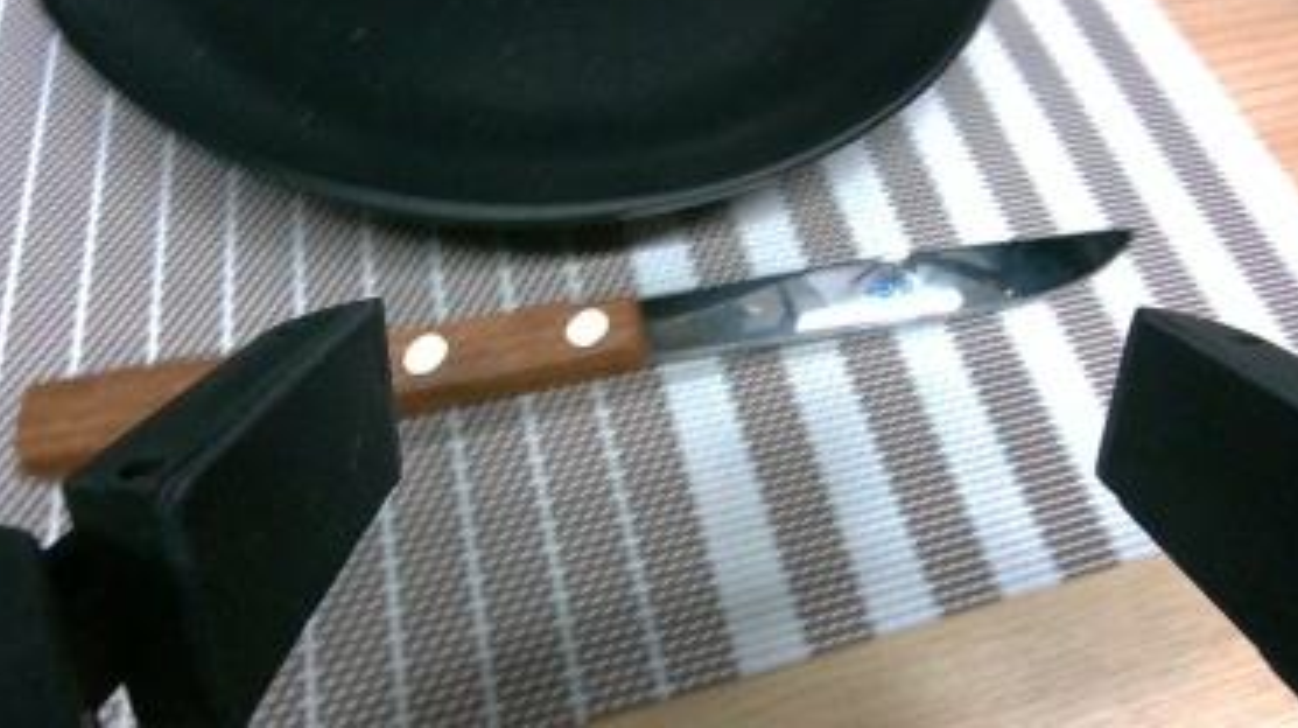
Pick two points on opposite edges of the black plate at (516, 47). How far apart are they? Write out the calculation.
Real span ≈ 15.8 cm
Edge pixels: (82, 54), (956, 54)
Span in the image = 956 − 82 = 874 px
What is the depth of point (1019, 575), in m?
0.13
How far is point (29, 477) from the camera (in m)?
0.12
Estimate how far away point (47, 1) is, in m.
0.14
